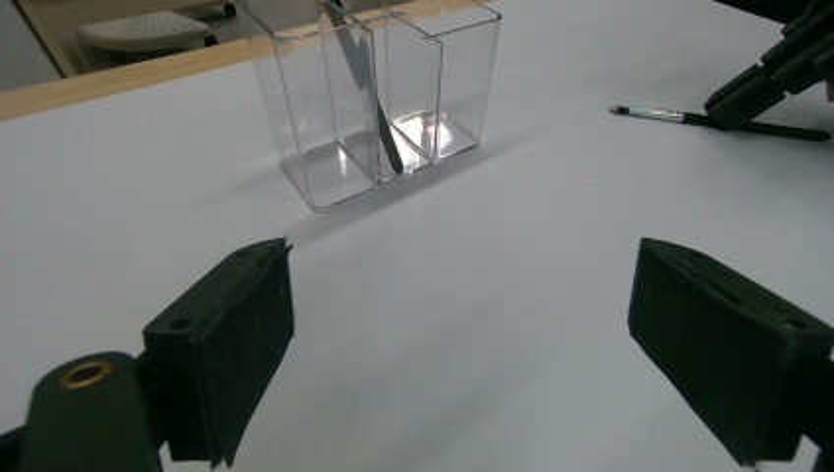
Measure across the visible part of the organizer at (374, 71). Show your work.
Real size ~ 13.1 cm
Opposite edges: (266, 105), (484, 105)
Size in pixels = 484 - 266 = 218 px
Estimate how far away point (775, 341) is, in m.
0.061
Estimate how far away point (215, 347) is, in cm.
6.6
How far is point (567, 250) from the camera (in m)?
0.236
